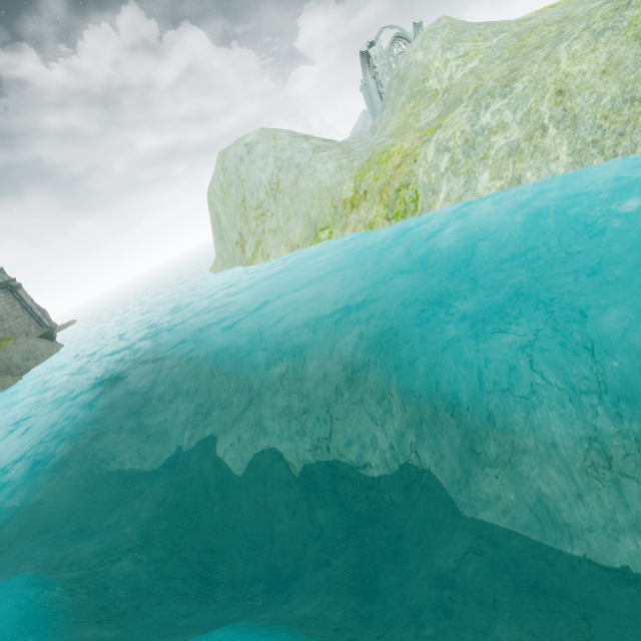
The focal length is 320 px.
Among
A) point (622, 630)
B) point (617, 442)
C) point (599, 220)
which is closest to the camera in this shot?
point (622, 630)

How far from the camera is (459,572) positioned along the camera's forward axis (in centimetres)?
775

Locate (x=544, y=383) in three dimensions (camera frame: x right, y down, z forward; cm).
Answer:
(534, 149, 764)

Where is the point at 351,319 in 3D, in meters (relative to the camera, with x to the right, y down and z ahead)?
(1.40, -0.02, 14.66)

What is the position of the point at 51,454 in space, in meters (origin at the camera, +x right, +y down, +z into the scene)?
(-15.85, 7.88, 18.89)

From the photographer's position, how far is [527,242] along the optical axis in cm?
1016

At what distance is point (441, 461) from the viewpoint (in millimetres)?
9992

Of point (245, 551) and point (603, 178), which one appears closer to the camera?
point (603, 178)

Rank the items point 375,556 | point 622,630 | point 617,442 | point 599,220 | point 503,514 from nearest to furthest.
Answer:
point 622,630 < point 617,442 < point 503,514 < point 599,220 < point 375,556

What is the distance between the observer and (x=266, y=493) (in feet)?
45.4

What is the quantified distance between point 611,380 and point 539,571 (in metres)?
4.48

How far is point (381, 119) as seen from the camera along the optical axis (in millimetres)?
20578

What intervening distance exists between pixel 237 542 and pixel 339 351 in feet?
31.2

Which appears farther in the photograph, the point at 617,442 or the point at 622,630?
the point at 617,442

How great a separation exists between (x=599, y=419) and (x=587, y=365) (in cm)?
118

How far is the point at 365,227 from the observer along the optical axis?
15.7 meters

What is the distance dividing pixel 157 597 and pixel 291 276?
1492 centimetres

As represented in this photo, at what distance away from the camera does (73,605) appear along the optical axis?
9555 mm

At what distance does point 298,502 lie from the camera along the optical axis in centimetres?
1317

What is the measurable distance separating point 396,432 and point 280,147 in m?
19.6

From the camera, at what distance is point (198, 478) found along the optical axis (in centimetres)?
1578

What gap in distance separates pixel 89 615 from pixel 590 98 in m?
21.5
